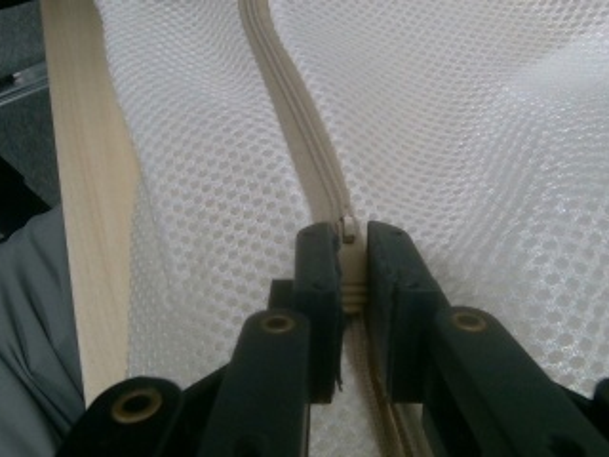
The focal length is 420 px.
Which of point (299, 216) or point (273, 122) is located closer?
point (299, 216)

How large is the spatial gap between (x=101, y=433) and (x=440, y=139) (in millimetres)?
134

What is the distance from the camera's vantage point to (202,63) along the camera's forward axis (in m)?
0.147

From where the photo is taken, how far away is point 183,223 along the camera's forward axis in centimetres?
11.2

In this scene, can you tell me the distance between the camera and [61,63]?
22.7 centimetres

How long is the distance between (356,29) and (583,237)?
127 mm

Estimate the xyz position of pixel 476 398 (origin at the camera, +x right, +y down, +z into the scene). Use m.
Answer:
(0.023, 0.022, 0.054)

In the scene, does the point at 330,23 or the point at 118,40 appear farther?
the point at 330,23

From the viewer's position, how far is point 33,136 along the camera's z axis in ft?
3.608

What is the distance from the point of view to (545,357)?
9.4 centimetres

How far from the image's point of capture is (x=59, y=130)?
0.209m

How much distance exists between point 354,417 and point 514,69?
0.145m

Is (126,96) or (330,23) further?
(330,23)

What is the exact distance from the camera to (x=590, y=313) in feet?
0.311

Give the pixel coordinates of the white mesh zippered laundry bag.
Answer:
(480, 143)

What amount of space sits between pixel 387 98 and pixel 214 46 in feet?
0.224

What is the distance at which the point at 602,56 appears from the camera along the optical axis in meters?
0.152

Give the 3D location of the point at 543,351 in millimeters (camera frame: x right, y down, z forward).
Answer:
(56, 29, 95)
